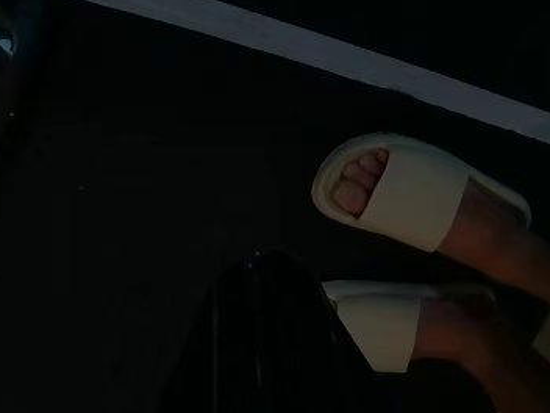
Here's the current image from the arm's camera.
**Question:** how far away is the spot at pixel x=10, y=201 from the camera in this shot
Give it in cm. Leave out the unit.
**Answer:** 61.4

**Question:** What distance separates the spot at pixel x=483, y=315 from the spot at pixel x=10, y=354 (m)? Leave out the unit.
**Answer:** 0.512

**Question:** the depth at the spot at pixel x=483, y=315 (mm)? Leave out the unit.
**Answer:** 717

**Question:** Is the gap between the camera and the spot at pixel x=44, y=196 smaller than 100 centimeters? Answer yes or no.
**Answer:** yes

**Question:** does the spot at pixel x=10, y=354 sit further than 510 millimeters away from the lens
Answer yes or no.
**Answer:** yes

